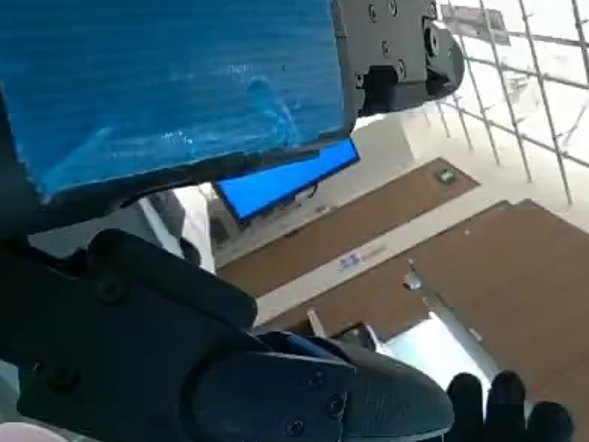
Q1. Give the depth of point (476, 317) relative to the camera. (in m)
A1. 3.28 metres.

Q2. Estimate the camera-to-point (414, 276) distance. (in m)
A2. 3.93 metres.

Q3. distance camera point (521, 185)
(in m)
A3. 4.44 metres.

